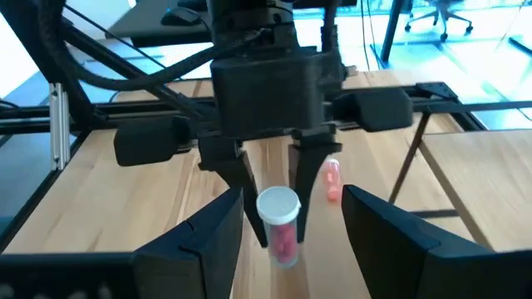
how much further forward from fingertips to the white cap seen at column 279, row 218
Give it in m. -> around 0.039 meters
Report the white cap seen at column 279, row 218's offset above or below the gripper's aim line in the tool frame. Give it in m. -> 0.038 meters down
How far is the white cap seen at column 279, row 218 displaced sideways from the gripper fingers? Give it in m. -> 0.006 meters to the left
